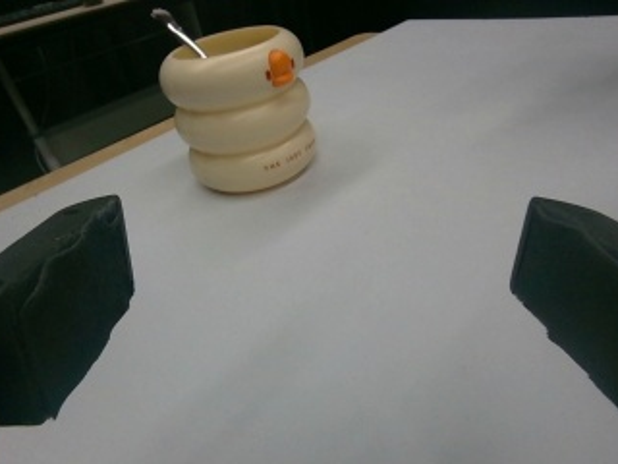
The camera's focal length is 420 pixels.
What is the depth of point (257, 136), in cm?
28.3
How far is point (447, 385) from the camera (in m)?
0.163
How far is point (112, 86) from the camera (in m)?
1.726
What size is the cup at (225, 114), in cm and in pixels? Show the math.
Actual size ≈ 9.5 cm
Endpoints: (177, 128), (307, 93)
Size in pixels = √((307 - 177)² + (128 - 93)²) = 135 px
